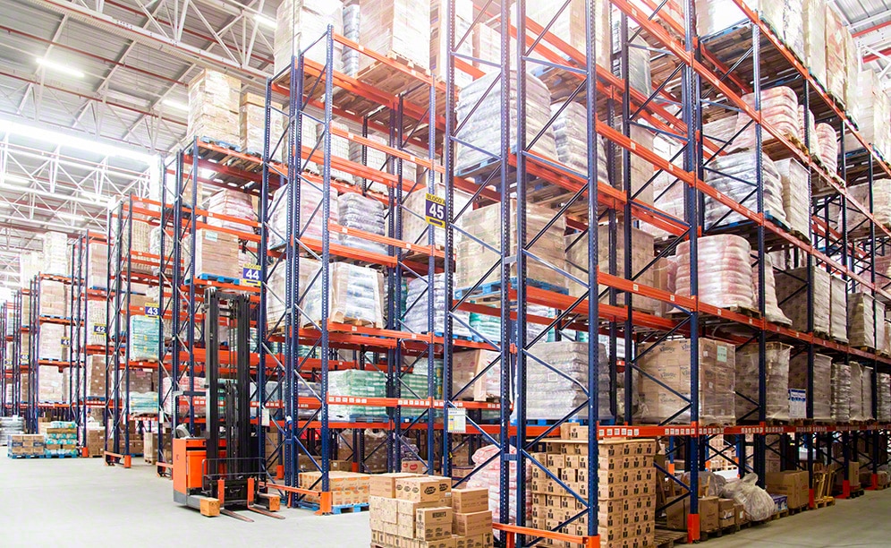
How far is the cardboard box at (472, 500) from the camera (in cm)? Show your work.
Edges: (451, 501), (488, 500)
Actual span ≈ 35.5 cm
Apparent span = √((488 − 451)² + (501 − 500)²) = 37 px
Focal length ≈ 740 px
Depth = focal length × actual span ÷ apparent span = 740 × 35.5 ÷ 37 = 710.0 cm
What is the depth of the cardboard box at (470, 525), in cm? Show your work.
Edges: (452, 525), (492, 522)
Actual span ≈ 37.4 cm
Apparent span = √((492 − 452)² + (525 − 522)²) = 40 px
Depth = focal length × actual span ÷ apparent span = 740 × 37.4 ÷ 40 = 691.9 cm
